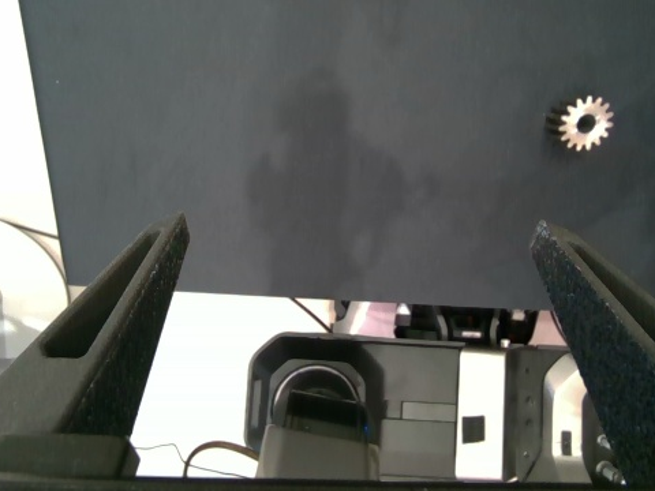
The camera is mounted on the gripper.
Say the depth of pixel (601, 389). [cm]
9.4 centimeters.
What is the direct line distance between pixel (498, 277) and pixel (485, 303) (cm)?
3.0 centimeters.
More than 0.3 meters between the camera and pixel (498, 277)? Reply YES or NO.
YES.
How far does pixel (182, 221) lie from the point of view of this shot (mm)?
120 millimeters.
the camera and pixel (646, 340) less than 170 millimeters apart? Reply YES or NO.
YES.
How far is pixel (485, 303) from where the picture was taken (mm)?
434 millimeters.
